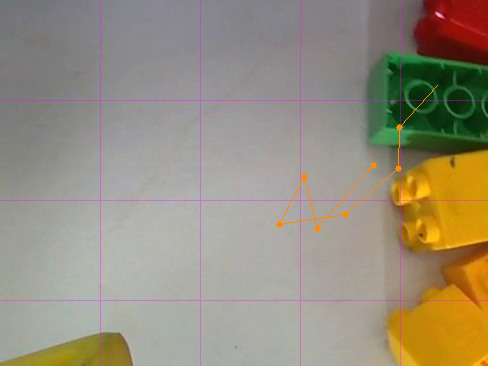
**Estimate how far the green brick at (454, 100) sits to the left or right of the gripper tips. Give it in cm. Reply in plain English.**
To line the gripper up with the green brick at (454, 100), it needs to move 5.7 centimeters right.

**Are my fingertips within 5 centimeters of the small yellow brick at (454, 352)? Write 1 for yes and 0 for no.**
0

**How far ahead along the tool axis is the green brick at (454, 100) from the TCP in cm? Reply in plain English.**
The approach depth from the fingertips to the green brick at (454, 100) is about 13.2 centimeters.

